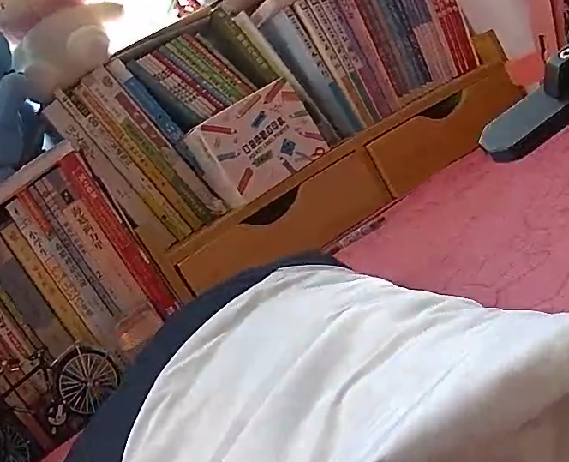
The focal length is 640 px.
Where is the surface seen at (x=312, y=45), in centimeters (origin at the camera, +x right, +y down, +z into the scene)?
(2.9, -21.1, 70.3)

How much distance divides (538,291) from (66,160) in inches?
17.55

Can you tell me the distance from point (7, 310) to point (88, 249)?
0.103 meters

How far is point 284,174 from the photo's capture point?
65.9 cm

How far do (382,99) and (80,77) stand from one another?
1.108 feet

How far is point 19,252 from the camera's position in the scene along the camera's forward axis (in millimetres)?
611

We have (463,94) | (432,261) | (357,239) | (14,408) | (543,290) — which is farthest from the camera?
(463,94)

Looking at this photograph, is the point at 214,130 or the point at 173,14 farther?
the point at 173,14

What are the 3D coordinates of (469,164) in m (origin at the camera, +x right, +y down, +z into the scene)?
(0.204, -0.079, 0.697)

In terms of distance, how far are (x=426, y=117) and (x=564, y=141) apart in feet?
0.546

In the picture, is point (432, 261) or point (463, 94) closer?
point (432, 261)

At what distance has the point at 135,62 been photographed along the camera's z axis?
26.97 inches

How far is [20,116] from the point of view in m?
0.617

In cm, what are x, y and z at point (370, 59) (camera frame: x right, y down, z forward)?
(9.7, -20.3, 73.1)

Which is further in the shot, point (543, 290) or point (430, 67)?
point (430, 67)

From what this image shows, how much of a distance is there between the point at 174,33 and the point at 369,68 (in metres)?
0.225

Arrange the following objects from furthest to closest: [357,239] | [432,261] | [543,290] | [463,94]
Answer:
[463,94] → [357,239] → [432,261] → [543,290]

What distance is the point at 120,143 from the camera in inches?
26.54

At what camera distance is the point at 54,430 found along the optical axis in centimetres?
57.5

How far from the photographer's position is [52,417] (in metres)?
0.578

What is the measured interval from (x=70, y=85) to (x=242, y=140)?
202 mm

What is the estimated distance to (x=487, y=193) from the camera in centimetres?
56.8

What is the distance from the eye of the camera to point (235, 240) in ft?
2.092
